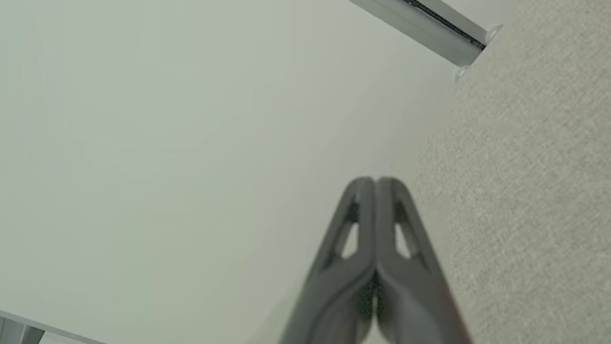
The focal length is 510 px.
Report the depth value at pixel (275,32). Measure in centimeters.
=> 70 centimeters
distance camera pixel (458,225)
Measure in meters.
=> 0.29 meters
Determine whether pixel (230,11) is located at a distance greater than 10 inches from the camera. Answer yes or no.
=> Yes
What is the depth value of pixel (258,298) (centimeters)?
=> 107 centimeters
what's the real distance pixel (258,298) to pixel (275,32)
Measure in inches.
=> 23 inches
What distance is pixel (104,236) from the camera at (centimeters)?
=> 99 centimeters
